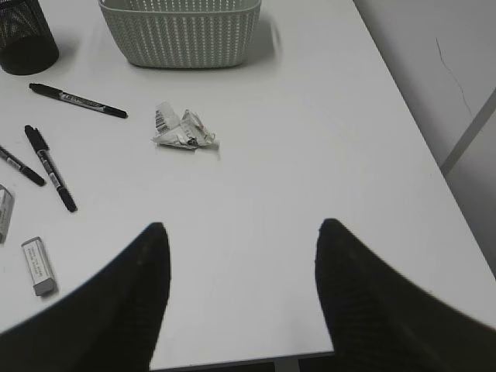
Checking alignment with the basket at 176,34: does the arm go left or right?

Pretty sure it's left.

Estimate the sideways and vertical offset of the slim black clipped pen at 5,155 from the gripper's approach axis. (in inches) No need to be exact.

You'd move 10 in to the left and 3 in down.

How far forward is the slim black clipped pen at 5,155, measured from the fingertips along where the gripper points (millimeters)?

Still 292 mm.

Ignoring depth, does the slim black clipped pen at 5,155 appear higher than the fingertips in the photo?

Yes.

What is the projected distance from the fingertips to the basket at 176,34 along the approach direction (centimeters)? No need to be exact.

About 40 cm, forward only.

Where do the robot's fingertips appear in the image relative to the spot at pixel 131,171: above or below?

The robot's fingertips appear below the spot at pixel 131,171 in the image.

